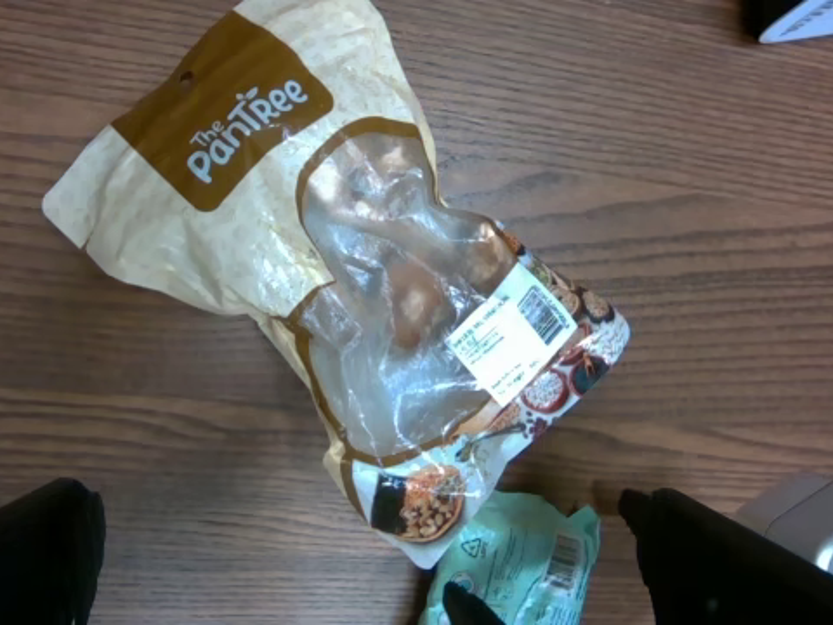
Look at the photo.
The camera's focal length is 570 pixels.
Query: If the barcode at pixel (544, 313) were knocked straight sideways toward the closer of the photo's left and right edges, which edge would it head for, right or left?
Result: Right.
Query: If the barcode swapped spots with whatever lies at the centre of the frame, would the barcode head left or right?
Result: Left.
